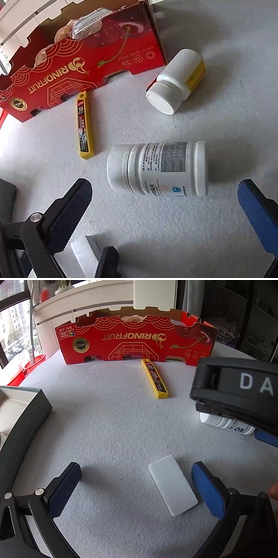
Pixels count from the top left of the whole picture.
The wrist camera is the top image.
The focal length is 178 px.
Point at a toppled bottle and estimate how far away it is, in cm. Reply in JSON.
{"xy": [159, 168], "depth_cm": 10.7}
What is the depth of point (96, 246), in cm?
12.2
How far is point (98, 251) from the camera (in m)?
0.12
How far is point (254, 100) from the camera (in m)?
0.15
